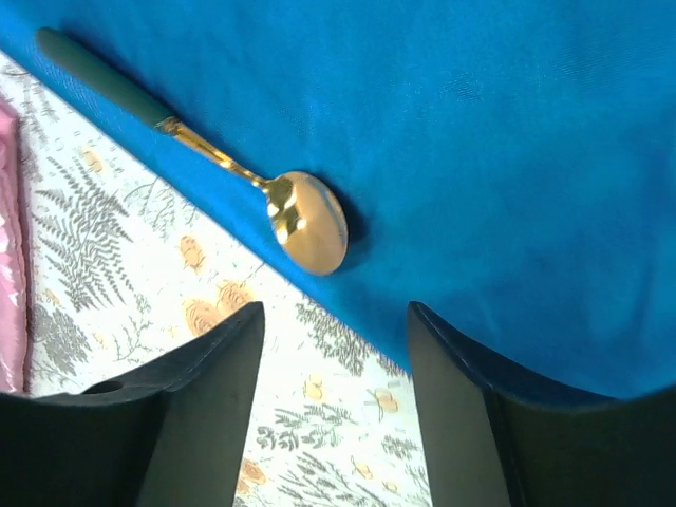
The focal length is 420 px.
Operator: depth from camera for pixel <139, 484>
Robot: About 6 cm.
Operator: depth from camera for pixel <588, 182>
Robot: About 12 cm.
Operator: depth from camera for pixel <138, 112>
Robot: About 19 cm.
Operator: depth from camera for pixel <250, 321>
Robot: About 12 cm.
